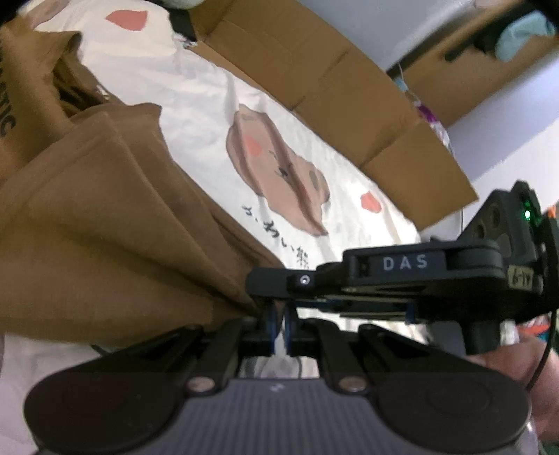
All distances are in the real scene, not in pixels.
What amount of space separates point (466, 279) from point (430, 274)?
0.02m

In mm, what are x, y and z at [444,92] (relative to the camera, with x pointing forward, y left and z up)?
(608, -546, 500)

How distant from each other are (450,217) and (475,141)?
25.4 centimetres

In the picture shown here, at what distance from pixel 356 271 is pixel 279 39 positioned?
57.4 centimetres

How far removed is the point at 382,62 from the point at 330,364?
63.8 centimetres

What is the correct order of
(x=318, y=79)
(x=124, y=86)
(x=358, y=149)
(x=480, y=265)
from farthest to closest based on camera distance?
(x=358, y=149), (x=318, y=79), (x=124, y=86), (x=480, y=265)

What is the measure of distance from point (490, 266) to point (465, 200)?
1.819 ft

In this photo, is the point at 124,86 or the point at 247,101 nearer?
the point at 124,86

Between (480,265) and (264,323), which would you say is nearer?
(480,265)

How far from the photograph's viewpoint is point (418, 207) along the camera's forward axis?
0.56 metres

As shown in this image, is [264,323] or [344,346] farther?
[264,323]

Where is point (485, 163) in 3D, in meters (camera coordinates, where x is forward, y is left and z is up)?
(0.466, -0.516, 0.204)

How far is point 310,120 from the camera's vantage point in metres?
0.54

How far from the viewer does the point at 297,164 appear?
0.38 meters

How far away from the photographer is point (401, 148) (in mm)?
485

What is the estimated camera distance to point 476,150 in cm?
51.7

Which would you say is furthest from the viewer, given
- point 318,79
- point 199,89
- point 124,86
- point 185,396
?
point 318,79

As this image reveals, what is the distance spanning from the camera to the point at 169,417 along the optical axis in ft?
0.14

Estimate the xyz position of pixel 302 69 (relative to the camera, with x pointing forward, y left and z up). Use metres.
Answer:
(0.469, -0.052, 0.382)

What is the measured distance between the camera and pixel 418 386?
0.05 metres

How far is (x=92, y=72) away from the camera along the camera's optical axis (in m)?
0.20

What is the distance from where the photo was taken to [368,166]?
0.55 meters

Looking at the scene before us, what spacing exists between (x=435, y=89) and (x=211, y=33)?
2.270ft
